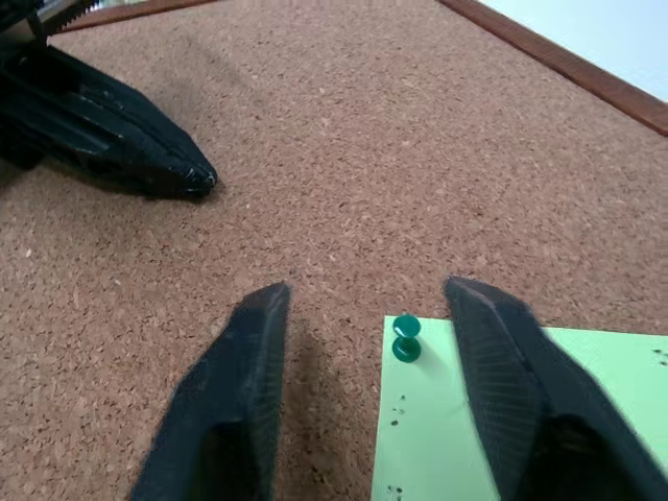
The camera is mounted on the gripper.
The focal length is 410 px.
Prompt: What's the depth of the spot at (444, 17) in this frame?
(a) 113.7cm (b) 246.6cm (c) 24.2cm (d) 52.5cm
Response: c

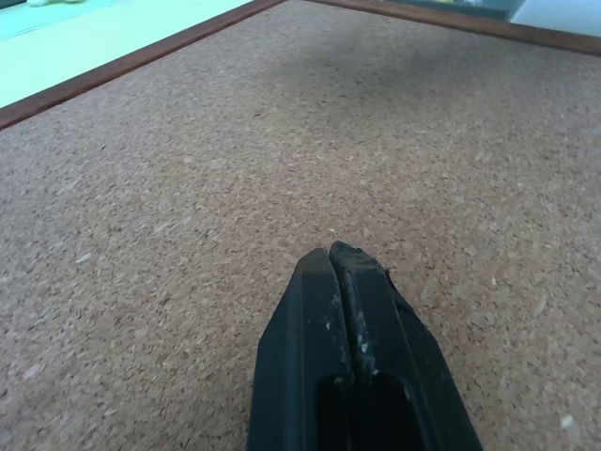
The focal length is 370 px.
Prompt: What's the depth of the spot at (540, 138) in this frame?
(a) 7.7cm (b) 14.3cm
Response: b

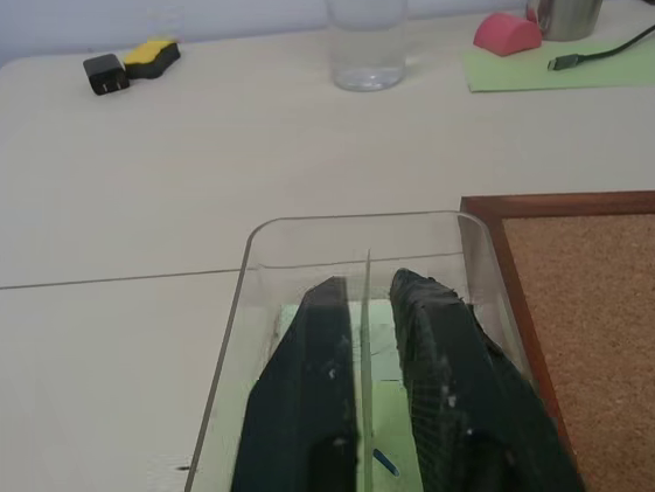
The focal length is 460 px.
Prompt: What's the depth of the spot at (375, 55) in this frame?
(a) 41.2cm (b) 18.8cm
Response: a

